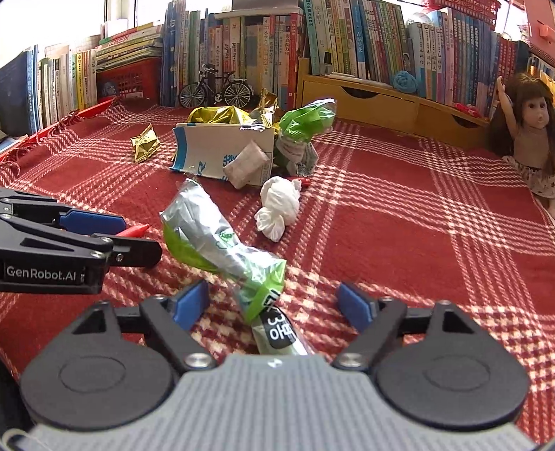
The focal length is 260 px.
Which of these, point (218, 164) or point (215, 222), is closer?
point (215, 222)

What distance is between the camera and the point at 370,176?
291mm

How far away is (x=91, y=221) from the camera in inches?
5.84

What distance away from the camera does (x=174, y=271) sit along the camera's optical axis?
0.169 m

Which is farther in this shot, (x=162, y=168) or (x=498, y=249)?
(x=162, y=168)

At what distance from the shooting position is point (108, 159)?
31.2 cm

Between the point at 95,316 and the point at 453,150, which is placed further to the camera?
the point at 453,150

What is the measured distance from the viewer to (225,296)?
0.155 m

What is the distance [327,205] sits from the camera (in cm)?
23.8

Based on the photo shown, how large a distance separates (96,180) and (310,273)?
0.264 metres

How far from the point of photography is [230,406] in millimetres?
41

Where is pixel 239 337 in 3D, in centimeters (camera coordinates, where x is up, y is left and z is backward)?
(-6.1, 2.0, -13.3)

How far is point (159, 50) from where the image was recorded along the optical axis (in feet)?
1.655

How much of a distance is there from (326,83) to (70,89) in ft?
2.164

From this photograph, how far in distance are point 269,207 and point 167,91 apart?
0.572 metres

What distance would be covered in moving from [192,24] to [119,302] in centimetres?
64.2

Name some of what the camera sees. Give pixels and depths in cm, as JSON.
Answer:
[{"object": "green wrapper", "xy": [223, 244], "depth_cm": 12.2}]

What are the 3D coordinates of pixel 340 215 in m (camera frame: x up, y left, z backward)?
(0.009, -0.055, -0.227)
